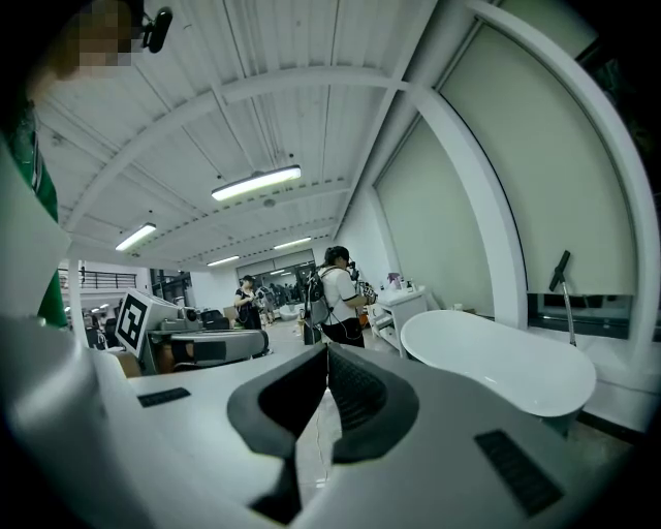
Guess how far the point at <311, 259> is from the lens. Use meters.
Approx. 4.54 m.
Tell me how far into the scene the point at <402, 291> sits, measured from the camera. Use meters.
Approx. 1.88 m.
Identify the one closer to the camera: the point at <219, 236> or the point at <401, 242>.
The point at <401, 242>.
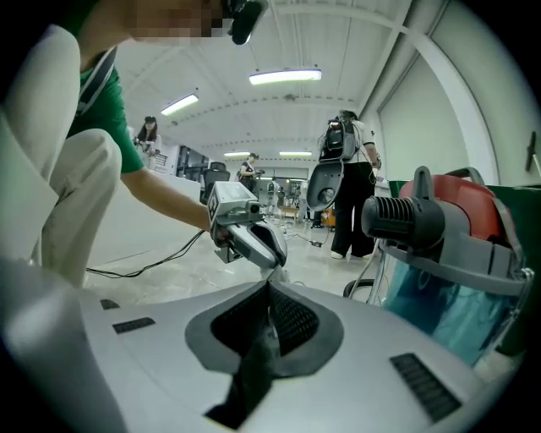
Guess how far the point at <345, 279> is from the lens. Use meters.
Approx. 0.65 m.
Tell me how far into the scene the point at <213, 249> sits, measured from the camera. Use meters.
Approx. 0.96 m.
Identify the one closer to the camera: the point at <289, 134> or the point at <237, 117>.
The point at <237, 117>.
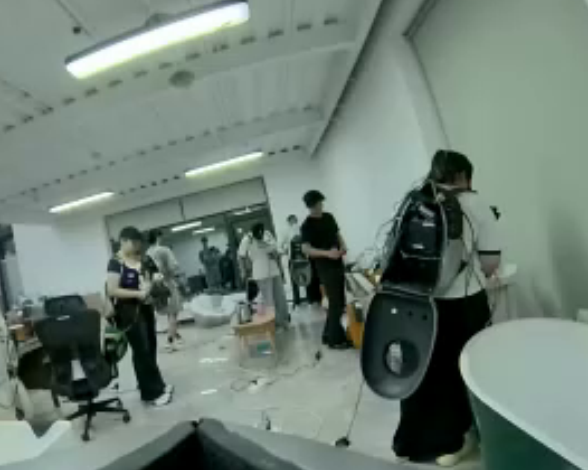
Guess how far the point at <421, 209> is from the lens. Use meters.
Approx. 1.33 m.
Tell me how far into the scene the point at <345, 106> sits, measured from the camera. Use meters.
Approx. 4.03 m.
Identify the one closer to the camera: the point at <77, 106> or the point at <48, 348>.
The point at <48, 348>.
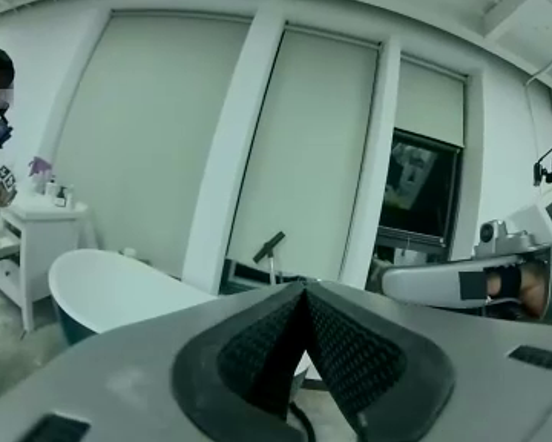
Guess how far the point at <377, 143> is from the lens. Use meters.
Approx. 1.34 m.
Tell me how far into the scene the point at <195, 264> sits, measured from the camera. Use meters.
Approx. 1.45 m.
